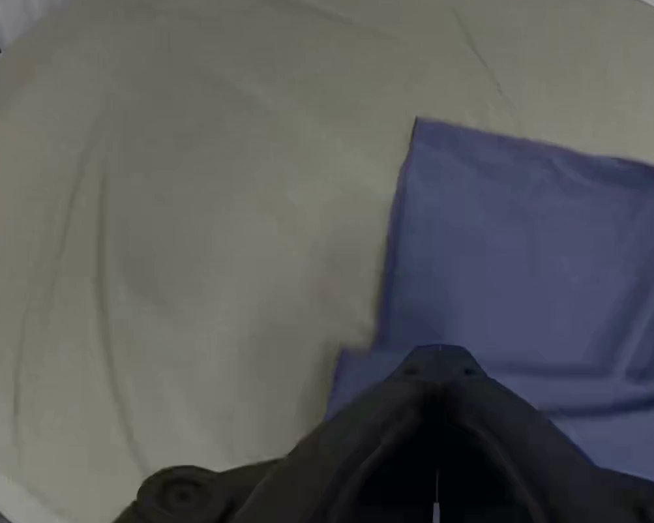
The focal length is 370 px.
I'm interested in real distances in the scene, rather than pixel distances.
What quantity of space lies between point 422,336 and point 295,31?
0.353 m

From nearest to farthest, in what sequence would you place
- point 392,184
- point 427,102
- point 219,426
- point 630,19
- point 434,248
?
point 219,426, point 434,248, point 392,184, point 427,102, point 630,19

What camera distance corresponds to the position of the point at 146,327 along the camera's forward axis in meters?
0.224

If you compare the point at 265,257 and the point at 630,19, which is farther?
the point at 630,19

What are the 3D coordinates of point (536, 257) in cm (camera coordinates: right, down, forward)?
(13.9, 0.1, 22.1)

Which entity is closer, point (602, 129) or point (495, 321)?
point (495, 321)

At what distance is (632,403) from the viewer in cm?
16.6

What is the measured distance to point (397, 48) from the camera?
0.345 meters

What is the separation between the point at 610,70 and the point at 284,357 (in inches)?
19.96

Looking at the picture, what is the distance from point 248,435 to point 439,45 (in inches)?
15.82

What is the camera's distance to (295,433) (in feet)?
0.627

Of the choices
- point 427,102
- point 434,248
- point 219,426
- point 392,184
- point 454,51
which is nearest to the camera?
point 219,426

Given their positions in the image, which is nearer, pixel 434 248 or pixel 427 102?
pixel 434 248

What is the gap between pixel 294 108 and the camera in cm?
30.2

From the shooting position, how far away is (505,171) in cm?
25.7

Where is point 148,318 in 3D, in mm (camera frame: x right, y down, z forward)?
(-116, 39, 226)

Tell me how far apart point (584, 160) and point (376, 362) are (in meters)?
0.246

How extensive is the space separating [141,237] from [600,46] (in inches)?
24.22

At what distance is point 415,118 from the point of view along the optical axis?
0.951ft

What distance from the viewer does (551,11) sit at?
425 mm

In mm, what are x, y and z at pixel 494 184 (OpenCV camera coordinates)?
(124, -57, 252)

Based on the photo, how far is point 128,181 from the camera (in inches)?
10.94

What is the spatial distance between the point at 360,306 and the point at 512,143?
19.0cm
